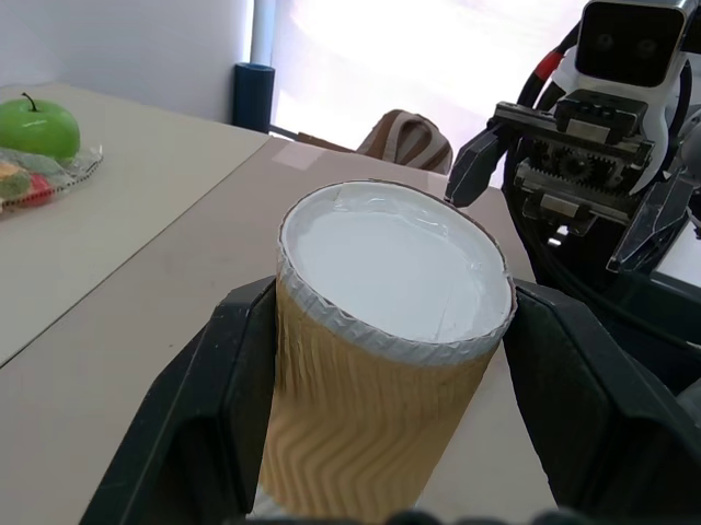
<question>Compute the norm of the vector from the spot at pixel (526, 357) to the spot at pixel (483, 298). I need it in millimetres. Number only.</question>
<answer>14</answer>
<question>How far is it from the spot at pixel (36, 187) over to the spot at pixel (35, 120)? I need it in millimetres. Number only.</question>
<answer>88</answer>
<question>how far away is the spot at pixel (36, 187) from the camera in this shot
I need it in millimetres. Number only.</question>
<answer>404</answer>
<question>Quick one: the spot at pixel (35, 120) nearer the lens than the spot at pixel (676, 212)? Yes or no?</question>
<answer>no</answer>
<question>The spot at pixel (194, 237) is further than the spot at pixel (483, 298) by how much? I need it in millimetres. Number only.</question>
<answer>332</answer>
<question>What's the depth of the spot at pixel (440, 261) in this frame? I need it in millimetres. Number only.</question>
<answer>98</answer>
